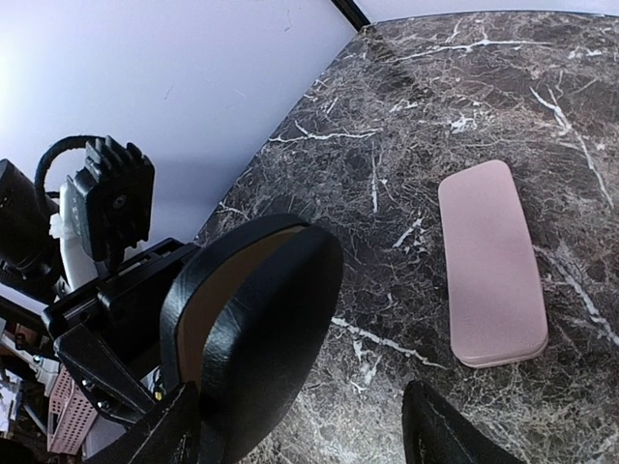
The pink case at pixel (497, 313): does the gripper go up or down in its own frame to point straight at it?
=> down
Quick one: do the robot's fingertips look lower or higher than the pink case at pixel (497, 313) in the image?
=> lower
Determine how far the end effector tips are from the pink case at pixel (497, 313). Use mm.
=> 163
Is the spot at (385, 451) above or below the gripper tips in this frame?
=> below
